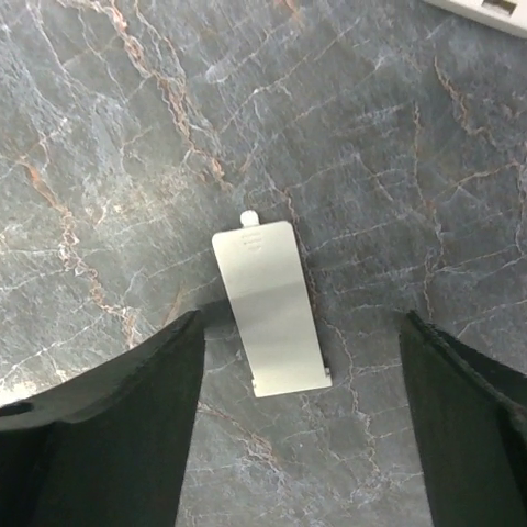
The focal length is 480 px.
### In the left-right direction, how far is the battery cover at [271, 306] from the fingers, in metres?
left by 0.009

